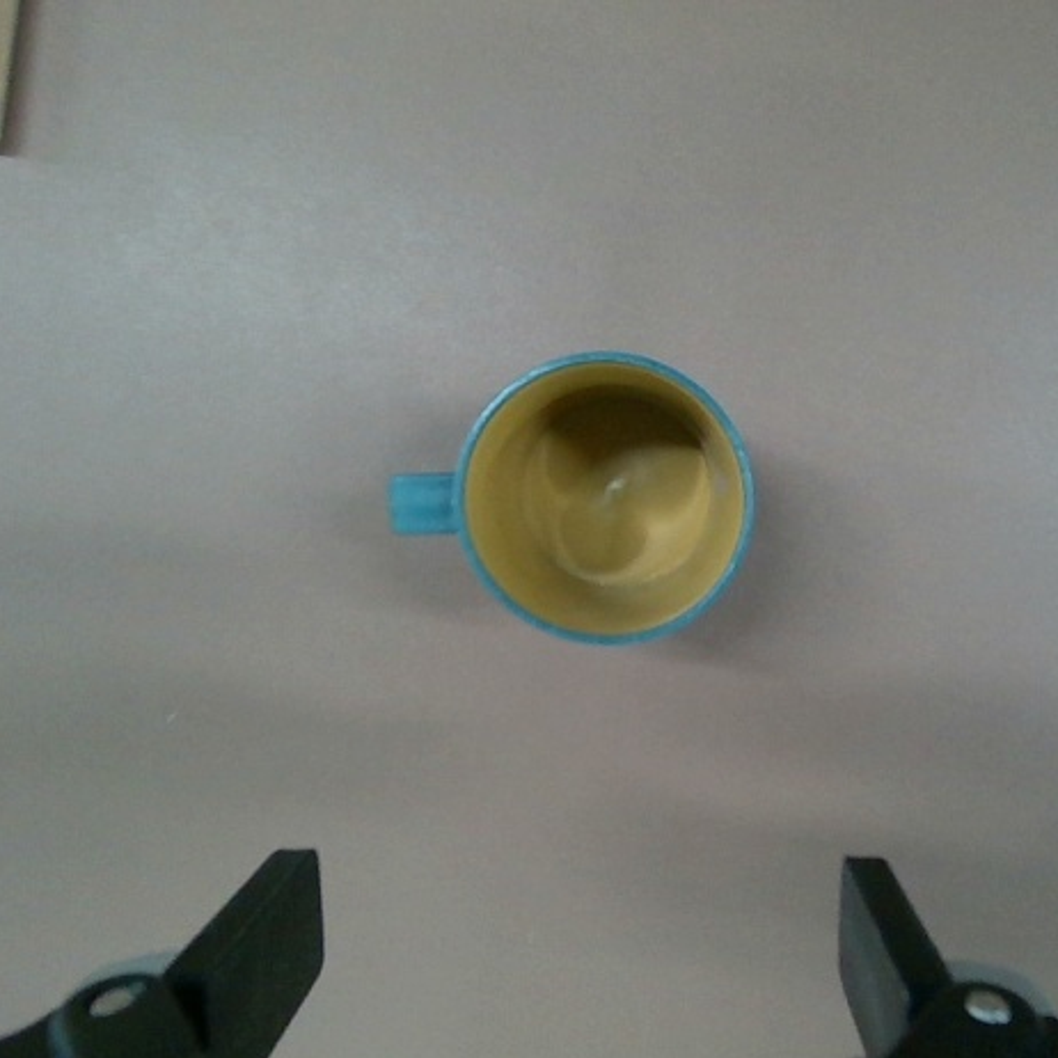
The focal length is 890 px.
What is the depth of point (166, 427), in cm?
34.3
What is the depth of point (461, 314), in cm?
33.7
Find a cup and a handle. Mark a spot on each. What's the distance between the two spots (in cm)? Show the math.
Cup: pixel (598, 493), depth ≈ 34.1 cm
Handle: pixel (420, 498), depth ≈ 29.8 cm
Offset in the image plane ≈ 5.8 cm
Depth offset = 34.1 - 29.8 = 4.3 cm
Distance = √(offset in the image plane² + depth offset²) = √(5.8² + 4.3²) = 7.2 cm
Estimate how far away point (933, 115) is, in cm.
32.7
